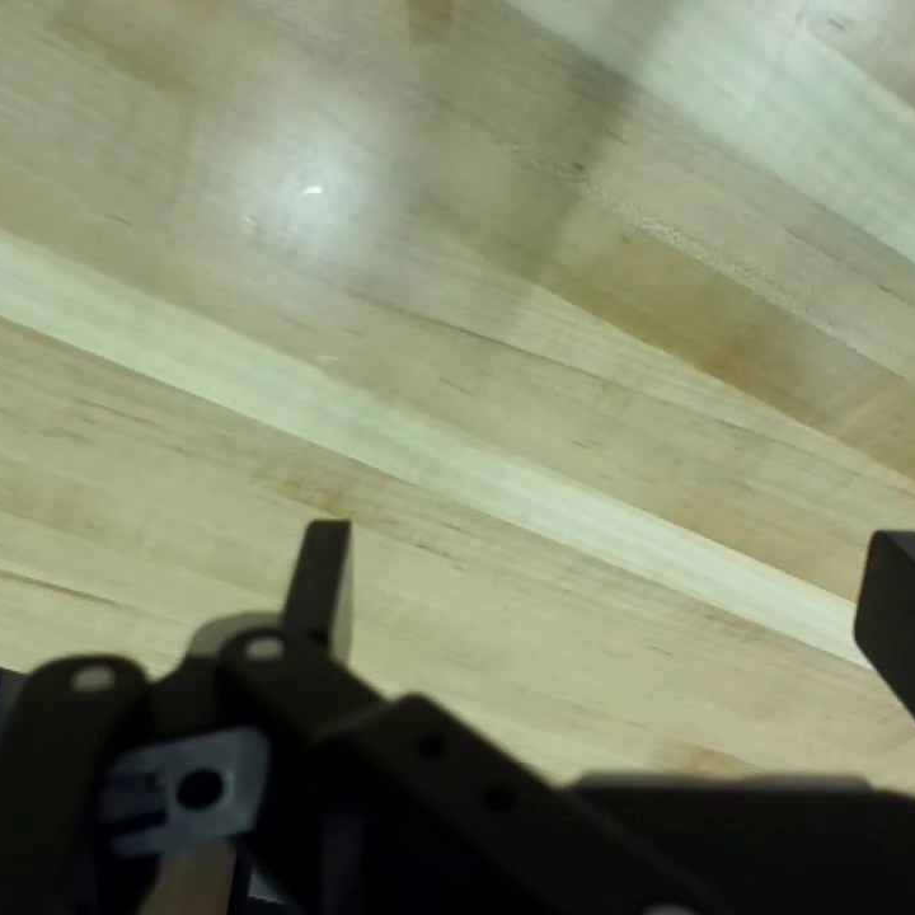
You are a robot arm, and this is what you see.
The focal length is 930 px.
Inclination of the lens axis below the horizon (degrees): 44
